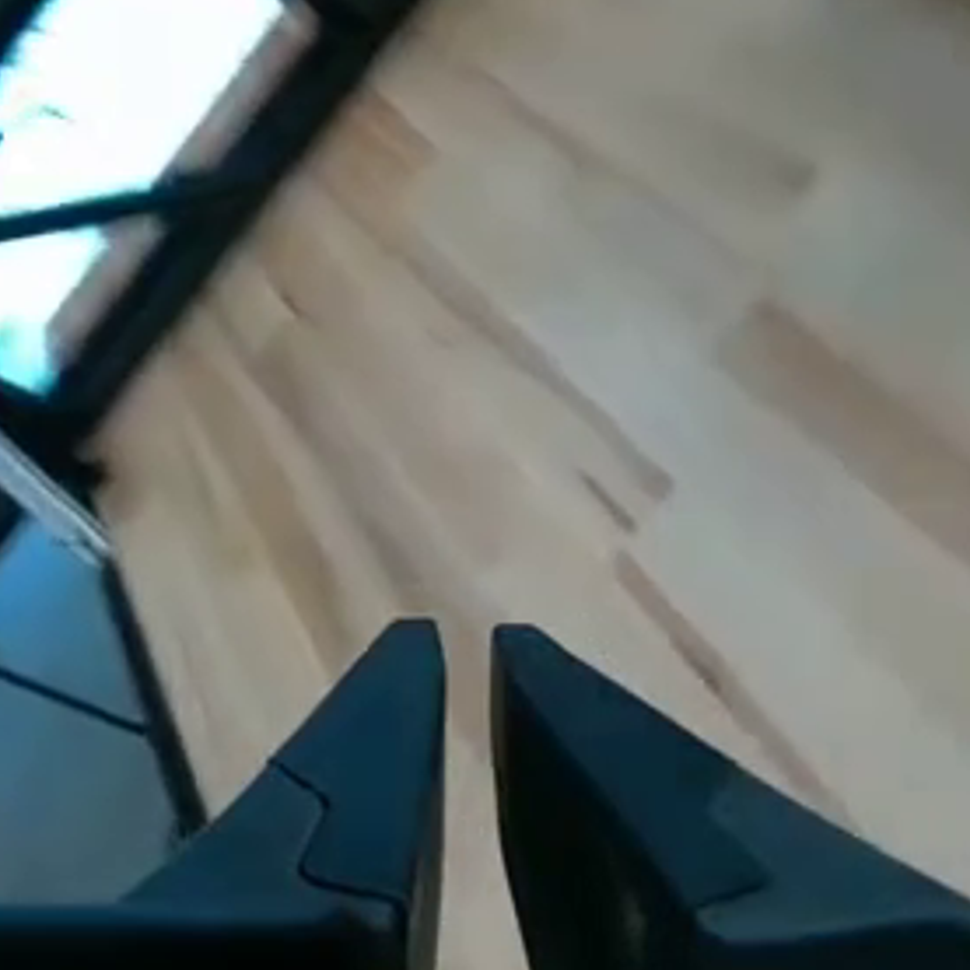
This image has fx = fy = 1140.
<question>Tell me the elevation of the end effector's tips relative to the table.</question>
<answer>0.282 m</answer>
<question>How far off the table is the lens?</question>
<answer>0.366 m</answer>
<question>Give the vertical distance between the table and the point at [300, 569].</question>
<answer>0.000 m</answer>
